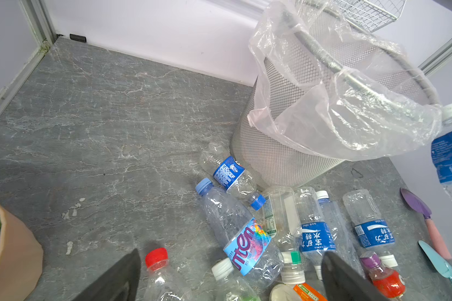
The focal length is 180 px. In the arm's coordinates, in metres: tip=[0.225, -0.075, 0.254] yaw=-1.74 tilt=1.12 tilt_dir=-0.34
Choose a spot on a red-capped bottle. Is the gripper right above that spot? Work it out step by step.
Red-capped bottle: at (159, 281)
Where the gripper would land: (174, 288)
Gap right in the image ≈ -0.021 m
Gap up in the image ≈ 0.008 m
Image right, in the arm's axes = (cos(yaw), sin(yaw)) = (cos(-1.74), sin(-1.74)) = (-0.168, -0.986)
Image up, in the arm's axes = (-sin(yaw), cos(yaw)) = (0.986, -0.168)
Move = gap right · image right + gap up · image up = -0.021 · (-0.168, -0.986) + 0.008 · (0.986, -0.168) = (0.011, 0.019) m
Goal = tip + move = (0.225, -0.075) + (0.011, 0.019) = (0.236, -0.056) m
Distance to move = √(0.011² + 0.019²) = 0.022 m
Lined up (within 0.02 m)? 0.022 ≥ 0.02, so no
